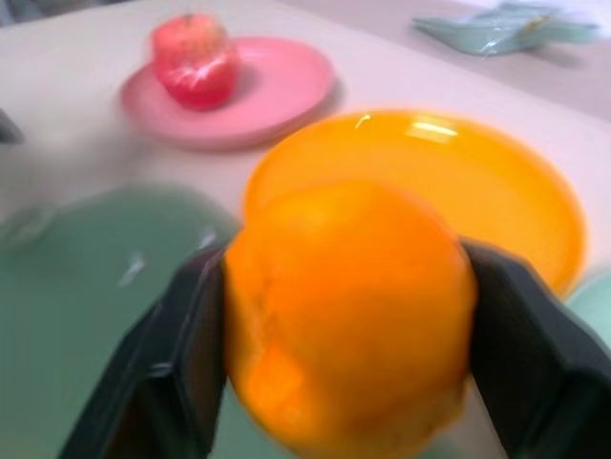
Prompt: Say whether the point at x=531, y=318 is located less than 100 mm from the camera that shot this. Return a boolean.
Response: True

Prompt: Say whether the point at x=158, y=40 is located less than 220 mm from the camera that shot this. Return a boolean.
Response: False

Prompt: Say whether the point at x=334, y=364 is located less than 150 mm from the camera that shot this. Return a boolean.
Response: True

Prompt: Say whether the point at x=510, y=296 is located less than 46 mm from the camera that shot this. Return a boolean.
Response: False

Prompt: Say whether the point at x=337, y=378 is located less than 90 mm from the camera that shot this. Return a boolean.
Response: True

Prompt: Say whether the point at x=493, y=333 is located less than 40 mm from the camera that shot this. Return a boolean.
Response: False

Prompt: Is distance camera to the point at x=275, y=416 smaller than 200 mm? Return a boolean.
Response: True

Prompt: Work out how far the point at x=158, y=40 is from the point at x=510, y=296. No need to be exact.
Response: Best guess: 348 mm.

